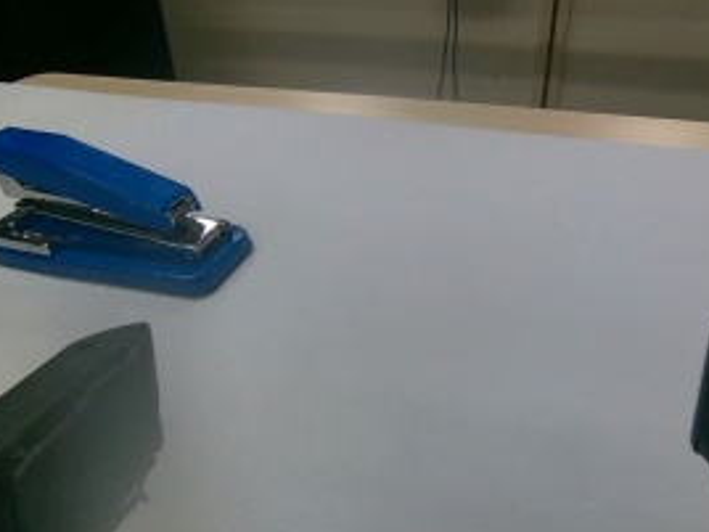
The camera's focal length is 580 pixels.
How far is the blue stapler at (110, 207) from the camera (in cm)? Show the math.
True span ≈ 5.8 cm
Edges: (98, 282), (118, 159)
Apparent span = sqrt((118 - 98)^2 + (282 - 159)^2) = 125 px
Depth = focal length * true span / apparent span = 580 * 5.8 / 125 = 26.9 cm
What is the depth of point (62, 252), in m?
0.278
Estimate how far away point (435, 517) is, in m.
0.168
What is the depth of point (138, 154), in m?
0.391
